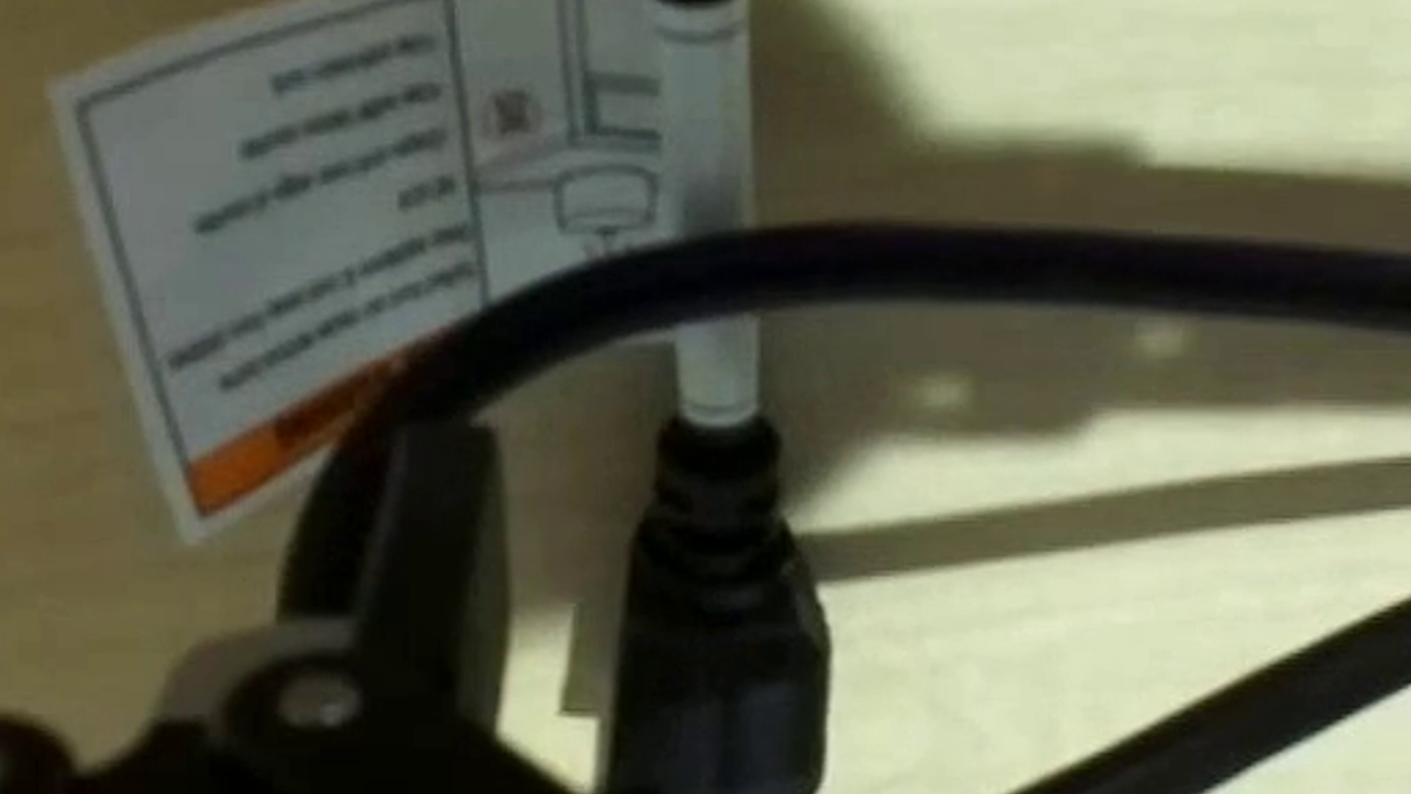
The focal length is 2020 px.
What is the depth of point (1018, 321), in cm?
20.1
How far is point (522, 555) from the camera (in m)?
0.216
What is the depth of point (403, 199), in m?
0.193
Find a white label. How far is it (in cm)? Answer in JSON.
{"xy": [359, 153], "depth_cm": 19.1}
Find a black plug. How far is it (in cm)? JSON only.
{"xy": [728, 635], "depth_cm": 20.2}
